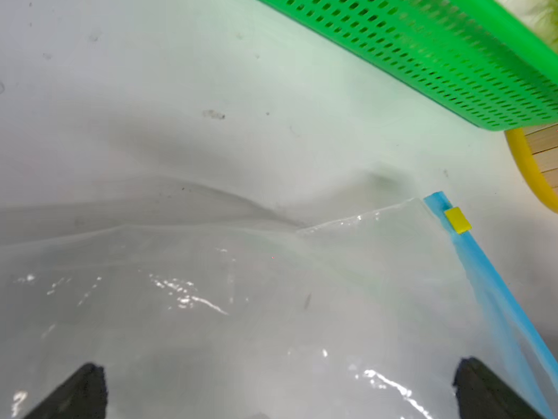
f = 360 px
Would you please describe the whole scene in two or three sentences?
A clear bag with a blue edge and a small yellow piece on it lies across a pale, slightly marked surface. A green perforated container sits at the upper right, with part of a yellow-rimmed object just below it. Two dark gripper tips are visible at the bottom of the view.
Which direction and how far sideways to align the fingertips with the green basket at column 375, row 5? No need to be exact.
right by 56 millimetres
How far above or below the gripper's pointing line is the green basket at column 375, row 5 in the wrist camera image? No need to be exact.
up by 76 millimetres
Please report the distance between the lens and the green basket at column 375, row 5. No need to be exact.
203 millimetres
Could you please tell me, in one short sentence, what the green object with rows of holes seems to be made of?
It seems to be made of plastic.
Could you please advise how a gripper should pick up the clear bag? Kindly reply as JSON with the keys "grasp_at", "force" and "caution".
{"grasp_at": "the stiffer blue strip along its edge", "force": "gentle but firm", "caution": "the clear film is thin and floppy, so lift slowly to avoid tearing or snagging it"}
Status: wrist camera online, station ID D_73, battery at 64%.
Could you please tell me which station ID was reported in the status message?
Station ID D_73.
